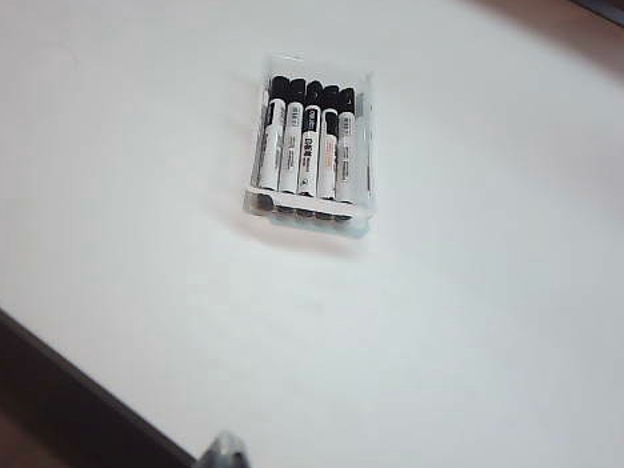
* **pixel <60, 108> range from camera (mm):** 491
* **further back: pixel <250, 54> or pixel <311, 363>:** pixel <250, 54>
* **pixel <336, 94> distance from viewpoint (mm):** 549
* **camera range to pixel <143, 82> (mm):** 527
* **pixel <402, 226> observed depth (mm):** 496
